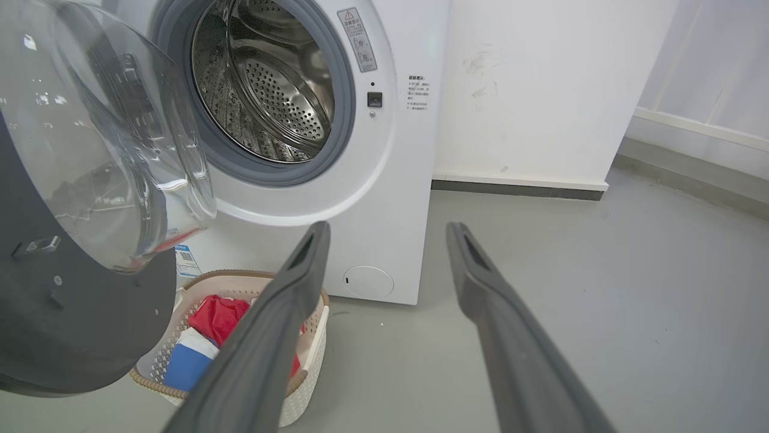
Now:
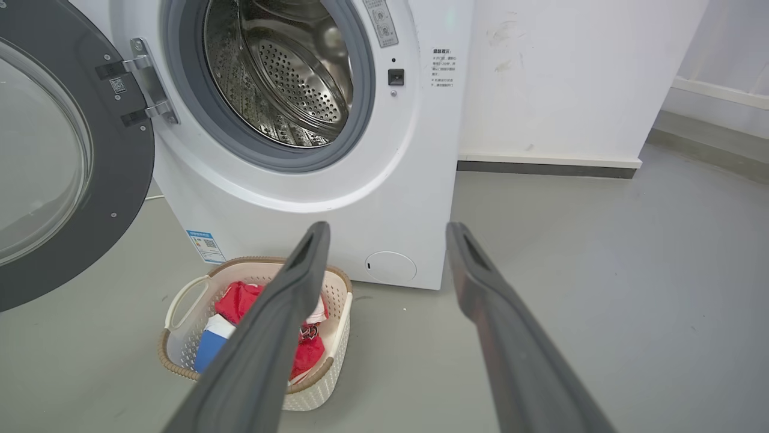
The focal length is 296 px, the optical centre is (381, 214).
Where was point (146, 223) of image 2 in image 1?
hidden
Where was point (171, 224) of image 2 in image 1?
hidden
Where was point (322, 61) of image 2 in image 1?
[307, 81]
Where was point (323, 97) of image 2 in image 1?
[307, 115]
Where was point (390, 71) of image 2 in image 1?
[369, 93]
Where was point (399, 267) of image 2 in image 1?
[377, 282]
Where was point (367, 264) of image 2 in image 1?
[346, 279]
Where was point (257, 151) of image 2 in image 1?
[239, 164]
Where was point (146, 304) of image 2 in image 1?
hidden
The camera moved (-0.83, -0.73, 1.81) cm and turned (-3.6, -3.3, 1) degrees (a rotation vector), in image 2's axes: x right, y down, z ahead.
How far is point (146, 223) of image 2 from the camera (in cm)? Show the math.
In image 1: hidden, so can't triangulate
Estimated depth ≈ 97.5 cm
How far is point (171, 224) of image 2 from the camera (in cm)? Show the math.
In image 1: hidden, so can't triangulate
Estimated depth ≈ 95.8 cm
